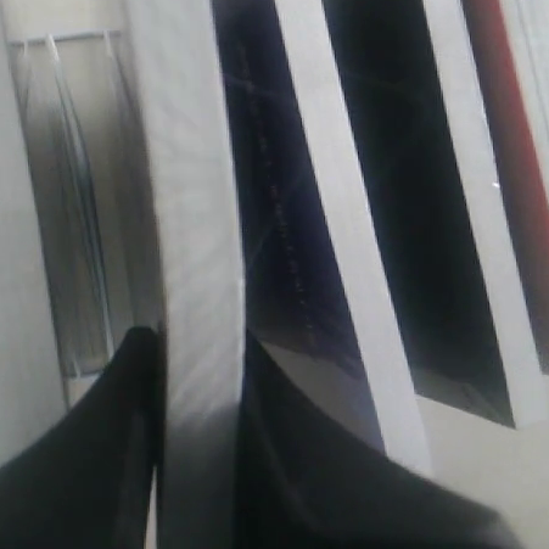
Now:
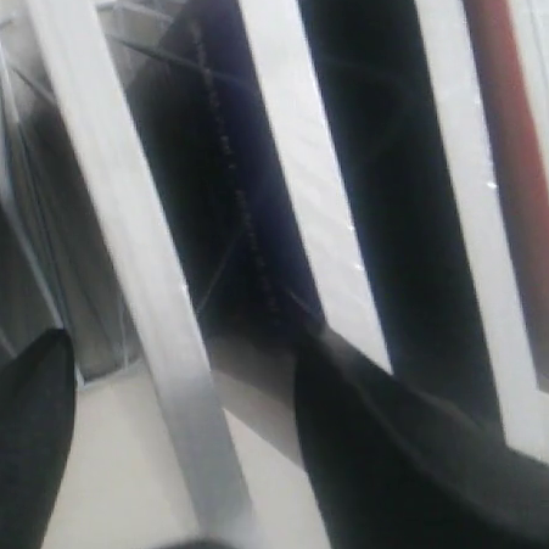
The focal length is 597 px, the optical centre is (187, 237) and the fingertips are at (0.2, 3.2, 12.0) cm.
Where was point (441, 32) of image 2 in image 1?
[450, 55]
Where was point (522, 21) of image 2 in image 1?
[520, 50]
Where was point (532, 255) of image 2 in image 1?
[533, 249]
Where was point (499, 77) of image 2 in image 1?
[501, 96]
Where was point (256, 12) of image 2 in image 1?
[294, 38]
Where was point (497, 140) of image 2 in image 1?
[500, 148]
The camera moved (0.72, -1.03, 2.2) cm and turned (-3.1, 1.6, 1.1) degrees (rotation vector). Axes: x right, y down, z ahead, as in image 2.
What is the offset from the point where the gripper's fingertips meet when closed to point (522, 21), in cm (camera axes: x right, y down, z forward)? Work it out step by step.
In image 1: (520, 50)
Lens distortion: small
Corrected for the turn = (520, 50) rotated by (3.1, -1.6, -1.1) degrees = (501, 11)
Shift in x = 501 - 522 = -21 px
Pixels from centre = 501 - 187 = 314 px
Depth = (focal length * move right - pixels from centre * move ahead) / shift = (597 * 0.72 - 314 * 2.2) / (-21) = (429.84 - 690.8) / (-21) = -260.96 / (-21) = 12.4 cm
Right of the camera = (x - centre x) * depth / focal length = (522 - 187) * 12.4 / 597 = 7.0 cm
Down from the camera = (y - centre y) * depth / focal length = (21 - 237) * 12.4 / 597 = -4.5 cm
From the fingertips = (right, down, depth) - fingertips = (7.0, -4.5, 12.4) - (0.2, 3.2, 12.0) = (6.8, -7.7, 0.4) cm
Between the fingers? no
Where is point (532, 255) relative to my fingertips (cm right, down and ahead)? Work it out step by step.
In image 1: (533, 249)
Lens distortion: small
Corrected for the turn = (533, 249) rotated by (3.1, -1.6, -1.1) degrees = (511, 210)
Shift in y = 210 - 255 = -45 px
Pixels from centre = 210 - 237 = -27 px
Depth = (focal length * move down - pixels from centre * move ahead) / shift = (597 * (-1.03) - (-27) * 2.2) / (-45) = (-614.91 - (-59.4)) / (-45) = -555.51 / (-45) = 12.3 cm
Right of the camera = (x - centre x) * depth / focal length = (532 - 187) * 12.3 / 597 = 7.1 cm
Down from the camera = (y - centre y) * depth / focal length = (255 - 237) * 12.3 / 597 = 0.4 cm
From the fingertips = (right, down, depth) - fingertips = (7.1, 0.4, 12.3) - (0.2, 3.2, 12.0) = (6.9, -2.8, 0.3) cm
Between the fingers? no
